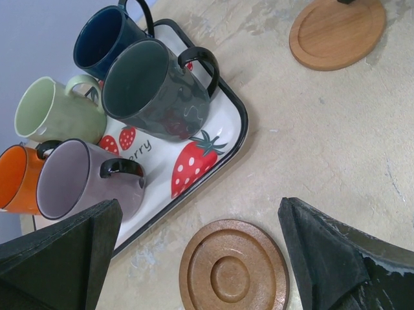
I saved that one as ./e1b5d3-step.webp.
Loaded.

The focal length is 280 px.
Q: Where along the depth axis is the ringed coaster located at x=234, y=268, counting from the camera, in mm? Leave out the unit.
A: 258
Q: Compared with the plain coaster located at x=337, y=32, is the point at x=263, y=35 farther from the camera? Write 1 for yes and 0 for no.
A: 1
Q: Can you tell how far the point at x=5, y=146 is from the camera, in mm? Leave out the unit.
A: 572
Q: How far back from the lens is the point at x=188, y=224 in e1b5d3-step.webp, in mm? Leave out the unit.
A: 304
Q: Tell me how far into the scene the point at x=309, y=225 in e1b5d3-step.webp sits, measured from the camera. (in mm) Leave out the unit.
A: 110
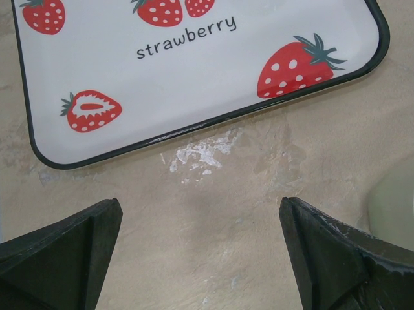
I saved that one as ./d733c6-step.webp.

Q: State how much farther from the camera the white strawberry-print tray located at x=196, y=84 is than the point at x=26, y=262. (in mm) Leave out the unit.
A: 200
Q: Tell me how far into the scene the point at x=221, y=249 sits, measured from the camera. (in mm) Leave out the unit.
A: 245
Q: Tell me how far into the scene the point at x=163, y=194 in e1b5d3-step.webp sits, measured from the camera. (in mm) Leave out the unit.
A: 330
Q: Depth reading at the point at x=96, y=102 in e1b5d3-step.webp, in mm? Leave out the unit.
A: 431
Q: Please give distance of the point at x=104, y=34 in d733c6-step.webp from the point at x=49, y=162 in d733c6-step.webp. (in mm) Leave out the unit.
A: 150
